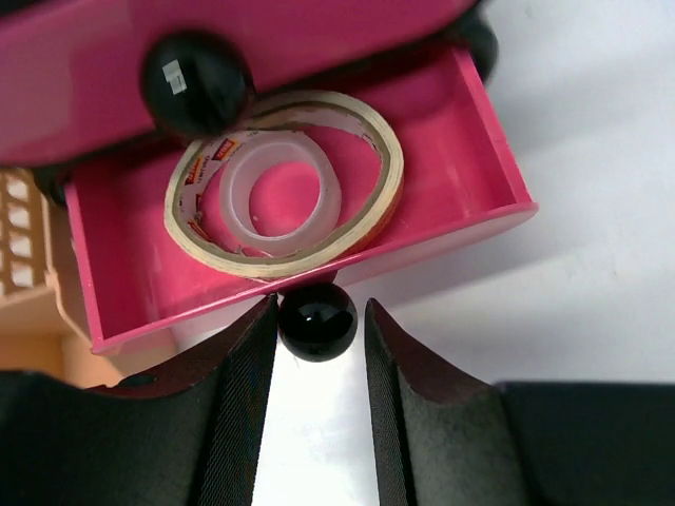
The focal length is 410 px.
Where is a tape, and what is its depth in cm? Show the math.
Position in the image: (296, 110)
Endpoints: (170, 234), (396, 139)
Size in pixels = √((396 - 170)² + (234 - 139)²) = 245 px
Physical size ≈ 10.0 cm
Distance = focal length · physical size / size in pixels = 410 · 10.0 / 245 = 16.7 cm
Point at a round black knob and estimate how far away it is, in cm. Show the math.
Position in the image: (317, 313)
Endpoints: (317, 285), (317, 361)
Size in pixels = 361 - 285 = 76 px
Physical size ≈ 2.6 cm
Distance = focal length · physical size / size in pixels = 410 · 2.6 / 76 = 14.0 cm
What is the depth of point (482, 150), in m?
0.152
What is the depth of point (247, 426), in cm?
10.2
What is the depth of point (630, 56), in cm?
24.3
